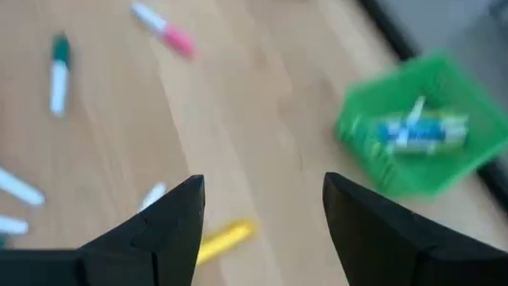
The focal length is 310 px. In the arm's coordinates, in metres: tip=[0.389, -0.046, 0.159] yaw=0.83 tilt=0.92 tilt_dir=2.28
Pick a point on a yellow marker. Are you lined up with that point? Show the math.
Yellow marker: pixel (220, 242)
Going straight down, the gripper lands at: (212, 261)
Gap right in the picture ≈ 0.005 m
Gap up in the picture ≈ 0.013 m
Picture right, in the arm's axes = (cos(yaw), sin(yaw)) = (cos(0.83), sin(0.83)) = (0.675, 0.738)
Picture up, in the arm's axes = (-sin(yaw), cos(yaw)) = (-0.738, 0.675)
Move = gap right * picture right + gap up * picture up = 0.005 * (0.675, 0.738) + 0.013 * (-0.738, 0.675) = (-0.006, 0.012) m
Target = tip + move = (0.389, -0.046) + (-0.006, 0.012) = (0.383, -0.034) m
Length of the move = sqrt((-0.006)^2 + 0.012^2) = 0.013 m
Lined up (within 0.02 m)? 0.013 < 0.02, so yes
